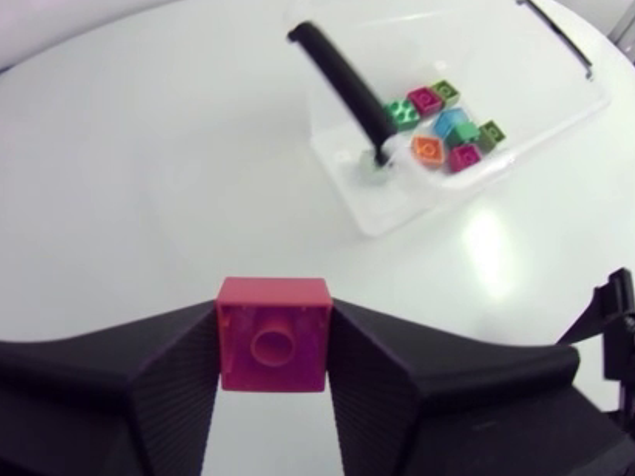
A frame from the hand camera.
Is the spot at x=215, y=311 or the spot at x=153, y=147 the nearer one?
The spot at x=215, y=311.
Say the depth of the spot at x=342, y=67. Round it. Don't use digits.
Eight inches.
Need the closer of the spot at x=550, y=88 and the spot at x=135, y=61 to the camera.
The spot at x=550, y=88.
